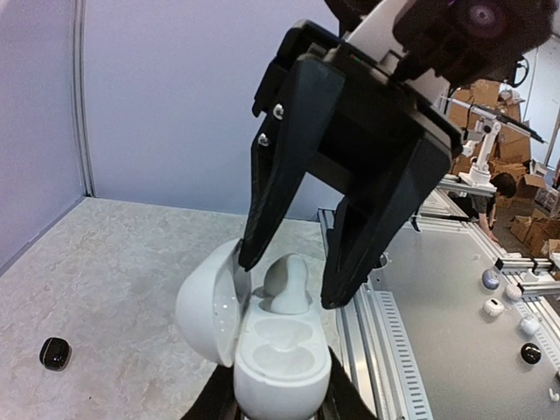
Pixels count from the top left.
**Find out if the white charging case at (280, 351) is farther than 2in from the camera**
Yep.

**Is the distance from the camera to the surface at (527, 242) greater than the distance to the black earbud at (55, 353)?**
Yep.

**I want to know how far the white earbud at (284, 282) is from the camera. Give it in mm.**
99mm.

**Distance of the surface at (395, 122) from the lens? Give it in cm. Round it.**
12cm.

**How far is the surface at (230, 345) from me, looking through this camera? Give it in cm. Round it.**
7cm.

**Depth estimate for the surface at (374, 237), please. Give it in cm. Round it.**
10cm.

